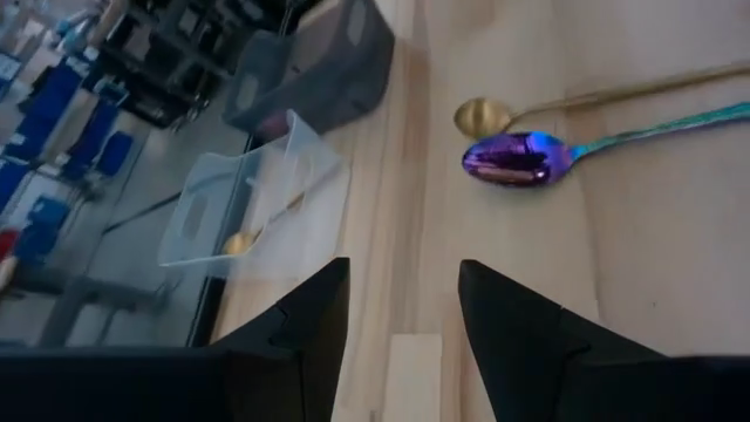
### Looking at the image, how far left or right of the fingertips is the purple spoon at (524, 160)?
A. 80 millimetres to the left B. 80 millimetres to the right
B.

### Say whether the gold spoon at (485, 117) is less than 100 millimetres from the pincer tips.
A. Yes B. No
B.

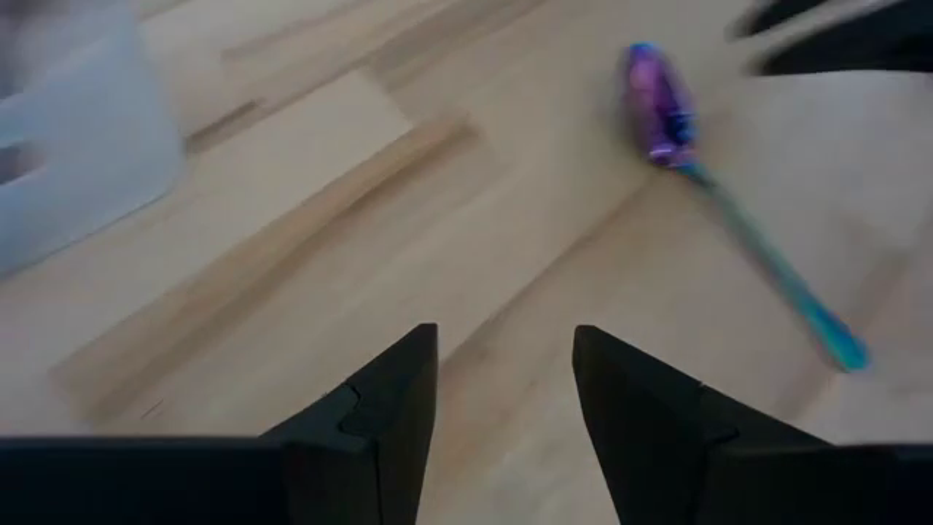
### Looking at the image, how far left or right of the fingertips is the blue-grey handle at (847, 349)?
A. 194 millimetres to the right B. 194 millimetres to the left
A.

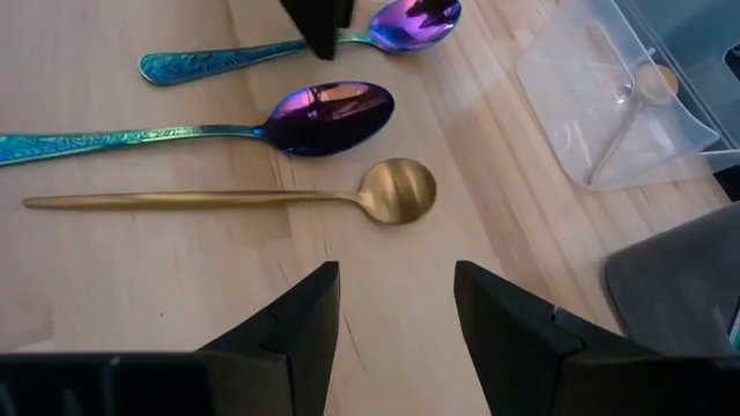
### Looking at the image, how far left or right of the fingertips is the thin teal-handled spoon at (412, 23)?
18 millimetres to the right

